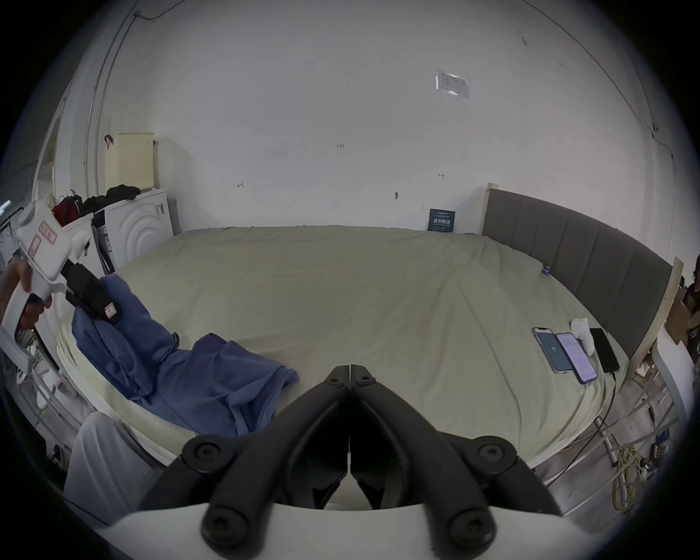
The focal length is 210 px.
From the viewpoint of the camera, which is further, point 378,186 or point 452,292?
point 378,186

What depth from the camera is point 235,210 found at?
122.6 cm

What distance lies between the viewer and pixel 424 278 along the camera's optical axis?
59.2cm

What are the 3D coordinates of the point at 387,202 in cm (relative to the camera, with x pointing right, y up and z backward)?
(22.4, 47.1, -119.0)

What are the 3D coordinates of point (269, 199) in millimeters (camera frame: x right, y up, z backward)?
(-516, 514, -1196)

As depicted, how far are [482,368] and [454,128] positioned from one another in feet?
4.334

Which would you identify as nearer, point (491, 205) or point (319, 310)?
point (319, 310)

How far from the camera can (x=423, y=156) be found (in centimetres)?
104.7

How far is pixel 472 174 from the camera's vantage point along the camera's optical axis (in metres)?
1.062

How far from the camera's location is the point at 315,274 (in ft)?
1.958

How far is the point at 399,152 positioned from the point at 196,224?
4.979 ft

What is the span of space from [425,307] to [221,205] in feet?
4.688

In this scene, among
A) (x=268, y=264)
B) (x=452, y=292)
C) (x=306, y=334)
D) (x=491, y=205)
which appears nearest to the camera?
(x=306, y=334)

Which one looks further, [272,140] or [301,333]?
[272,140]

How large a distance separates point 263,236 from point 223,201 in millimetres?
596

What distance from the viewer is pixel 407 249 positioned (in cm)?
80.8

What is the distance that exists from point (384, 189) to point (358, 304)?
0.926m

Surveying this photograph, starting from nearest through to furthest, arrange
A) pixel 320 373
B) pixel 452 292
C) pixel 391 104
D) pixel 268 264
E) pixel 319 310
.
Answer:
pixel 320 373
pixel 319 310
pixel 452 292
pixel 268 264
pixel 391 104

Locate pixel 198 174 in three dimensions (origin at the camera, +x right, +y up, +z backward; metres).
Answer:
(-1.084, 0.759, -1.095)

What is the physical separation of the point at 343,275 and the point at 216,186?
1.235 m

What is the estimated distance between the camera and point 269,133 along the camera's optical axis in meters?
0.998

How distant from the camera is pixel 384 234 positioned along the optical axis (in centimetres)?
98.7

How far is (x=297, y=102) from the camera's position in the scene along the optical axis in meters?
0.909
